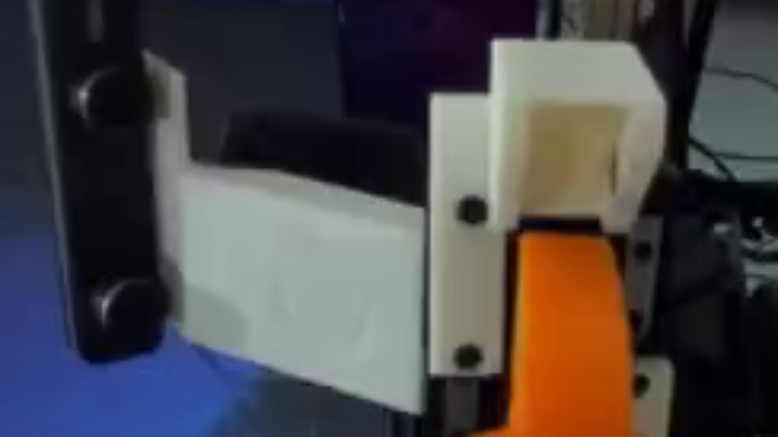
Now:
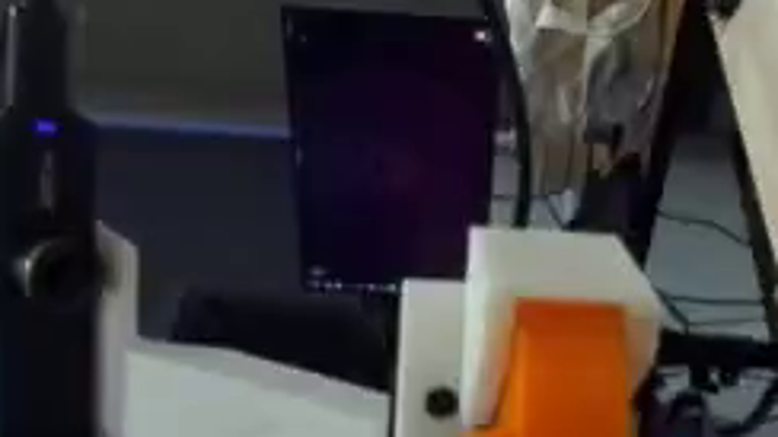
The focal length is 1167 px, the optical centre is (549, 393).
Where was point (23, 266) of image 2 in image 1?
[79, 96]
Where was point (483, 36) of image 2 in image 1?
out of view
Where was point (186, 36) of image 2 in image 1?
out of view
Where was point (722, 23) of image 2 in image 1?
out of view
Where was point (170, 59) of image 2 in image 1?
out of view
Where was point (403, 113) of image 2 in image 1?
out of view
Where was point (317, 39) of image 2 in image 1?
out of view
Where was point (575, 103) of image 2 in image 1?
out of view
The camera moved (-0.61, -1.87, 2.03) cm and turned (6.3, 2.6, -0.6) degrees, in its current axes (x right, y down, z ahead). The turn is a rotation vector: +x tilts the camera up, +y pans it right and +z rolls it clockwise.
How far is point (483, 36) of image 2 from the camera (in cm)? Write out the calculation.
In image 1: out of view, so can't triangulate
Depth by eye ≈ 183.5 cm
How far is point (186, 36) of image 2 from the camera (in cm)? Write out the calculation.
In image 1: out of view, so can't triangulate
Depth by eye ≈ 283.1 cm
